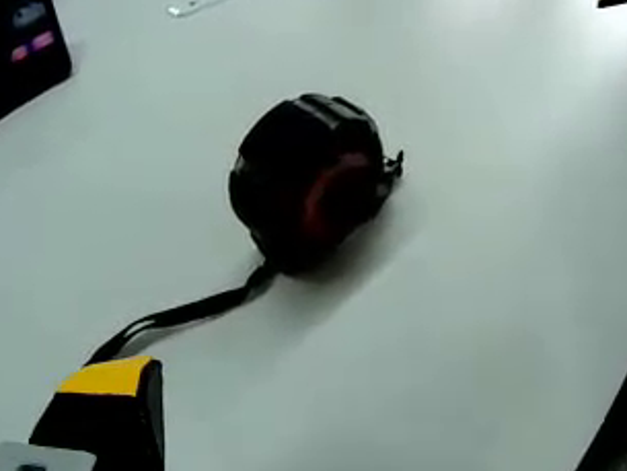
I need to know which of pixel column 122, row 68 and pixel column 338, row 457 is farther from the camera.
Looks like pixel column 122, row 68.

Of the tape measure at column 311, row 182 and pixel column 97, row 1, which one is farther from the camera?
That's pixel column 97, row 1.

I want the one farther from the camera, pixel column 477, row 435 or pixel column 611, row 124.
It would be pixel column 611, row 124.

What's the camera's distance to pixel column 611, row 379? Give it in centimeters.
Estimated at 18.7 centimeters.

